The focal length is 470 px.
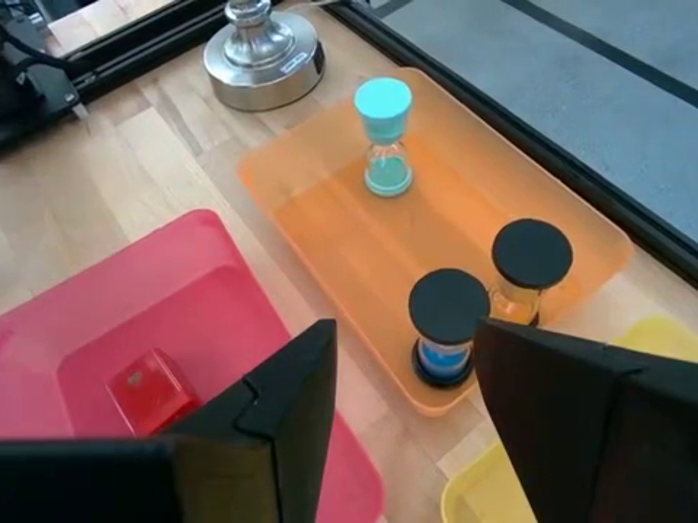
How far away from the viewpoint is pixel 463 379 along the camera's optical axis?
338 mm

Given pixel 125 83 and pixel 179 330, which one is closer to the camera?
pixel 179 330

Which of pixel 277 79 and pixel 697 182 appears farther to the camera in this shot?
pixel 697 182

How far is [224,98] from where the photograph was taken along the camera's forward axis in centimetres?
51.3

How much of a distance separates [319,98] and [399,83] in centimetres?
16.9

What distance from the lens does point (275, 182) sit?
458 millimetres

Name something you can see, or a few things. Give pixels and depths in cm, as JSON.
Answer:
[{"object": "teal timer", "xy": [384, 138], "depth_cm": 37.4}]

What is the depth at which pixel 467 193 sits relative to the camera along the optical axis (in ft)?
1.396

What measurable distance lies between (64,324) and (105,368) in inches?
1.81

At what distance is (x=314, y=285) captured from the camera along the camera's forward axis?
1.312 ft

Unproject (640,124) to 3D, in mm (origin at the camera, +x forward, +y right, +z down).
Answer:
(1461, 934, -441)

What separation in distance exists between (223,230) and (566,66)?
1.665 m

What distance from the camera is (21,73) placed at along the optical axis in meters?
0.505

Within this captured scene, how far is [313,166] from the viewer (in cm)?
45.6

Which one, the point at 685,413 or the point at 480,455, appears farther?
the point at 480,455

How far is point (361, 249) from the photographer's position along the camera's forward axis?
1.349 feet

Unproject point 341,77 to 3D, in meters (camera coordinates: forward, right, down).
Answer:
(0.528, -0.009, -0.206)

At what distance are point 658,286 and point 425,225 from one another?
0.192 m
